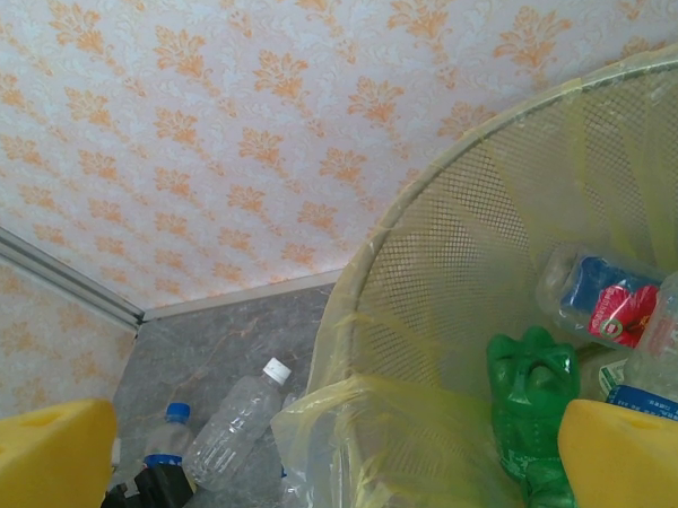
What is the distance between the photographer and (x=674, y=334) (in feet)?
0.745

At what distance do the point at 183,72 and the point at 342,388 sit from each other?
0.368 metres

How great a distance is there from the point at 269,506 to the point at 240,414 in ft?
0.345

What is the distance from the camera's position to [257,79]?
0.426 metres

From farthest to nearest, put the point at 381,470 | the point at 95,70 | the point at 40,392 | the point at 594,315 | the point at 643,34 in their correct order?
the point at 40,392 → the point at 95,70 → the point at 643,34 → the point at 594,315 → the point at 381,470

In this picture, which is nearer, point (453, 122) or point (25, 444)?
point (25, 444)

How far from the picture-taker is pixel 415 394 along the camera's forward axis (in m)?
0.221

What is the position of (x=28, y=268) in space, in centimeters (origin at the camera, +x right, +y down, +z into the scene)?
(-51.4, 2.3, 72.4)

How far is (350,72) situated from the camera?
0.409m

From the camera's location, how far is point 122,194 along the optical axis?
1.952 ft

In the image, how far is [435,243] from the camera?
0.836 feet

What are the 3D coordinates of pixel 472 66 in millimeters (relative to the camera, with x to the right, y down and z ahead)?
(118, -166, 388)

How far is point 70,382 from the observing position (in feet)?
2.494

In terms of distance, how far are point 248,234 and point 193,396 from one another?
253mm

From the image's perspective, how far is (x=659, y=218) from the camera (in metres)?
0.265

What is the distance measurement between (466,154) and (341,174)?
28.2 cm

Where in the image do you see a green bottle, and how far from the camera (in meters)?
(531, 383), 0.291 meters

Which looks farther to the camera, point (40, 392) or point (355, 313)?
point (40, 392)
